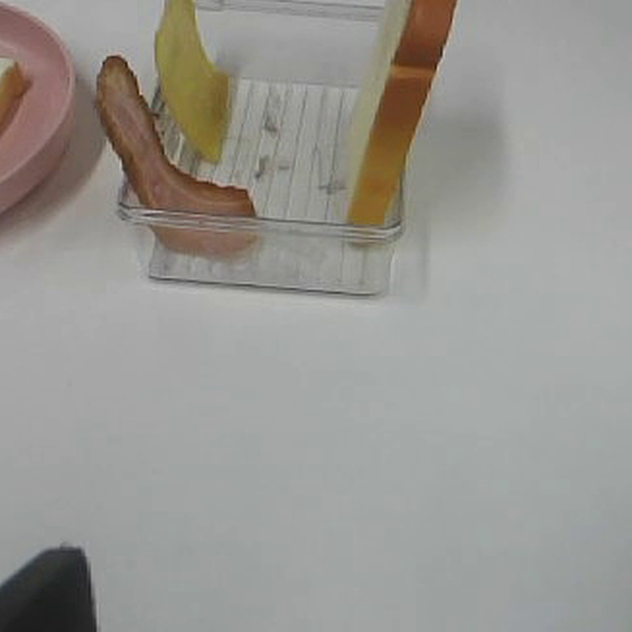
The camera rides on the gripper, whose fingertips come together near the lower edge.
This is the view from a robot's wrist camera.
how far is the bacon strip at pixel (x=163, y=188) off the gripper centerline, left or right?
1) 8 cm to the right 2) 8 cm to the left
Answer: 2
Report the depth value at the bacon strip at pixel (x=163, y=188).
1) 99 cm 2) 46 cm 3) 212 cm
Answer: 2
